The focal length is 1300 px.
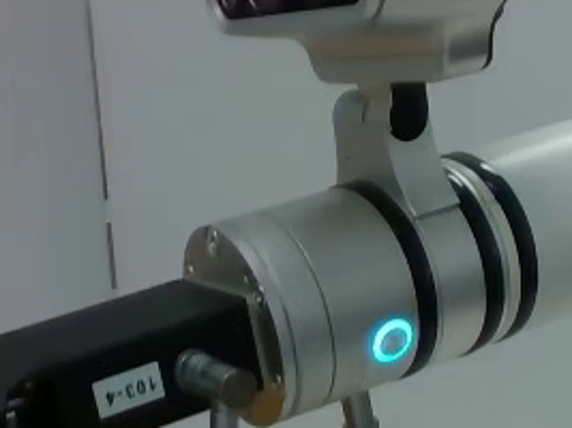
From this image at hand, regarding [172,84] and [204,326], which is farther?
[172,84]

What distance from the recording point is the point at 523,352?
781mm

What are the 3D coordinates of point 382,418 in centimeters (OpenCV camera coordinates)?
(6.1, 12.9, 81.1)

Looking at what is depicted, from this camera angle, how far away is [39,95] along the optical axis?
2.597ft

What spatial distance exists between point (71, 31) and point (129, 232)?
0.13 m

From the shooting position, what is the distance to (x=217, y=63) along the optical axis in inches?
32.54

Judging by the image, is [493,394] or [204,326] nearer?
[204,326]

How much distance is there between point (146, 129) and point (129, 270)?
93 millimetres

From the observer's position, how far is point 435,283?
14.43 inches

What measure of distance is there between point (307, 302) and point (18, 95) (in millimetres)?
459

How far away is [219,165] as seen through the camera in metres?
0.83

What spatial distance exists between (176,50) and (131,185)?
0.09 m

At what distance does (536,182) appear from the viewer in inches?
15.50

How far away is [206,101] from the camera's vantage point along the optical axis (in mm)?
831

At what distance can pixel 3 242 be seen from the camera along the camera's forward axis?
74.5cm

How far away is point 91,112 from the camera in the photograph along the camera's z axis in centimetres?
84.7

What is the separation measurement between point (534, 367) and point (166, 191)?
25.9 centimetres

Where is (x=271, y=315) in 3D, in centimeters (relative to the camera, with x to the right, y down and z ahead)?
(-0.4, 2.7, 34.2)

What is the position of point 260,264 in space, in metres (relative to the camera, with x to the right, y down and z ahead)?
(-0.007, 0.013, 0.347)

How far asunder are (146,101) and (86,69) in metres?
0.04
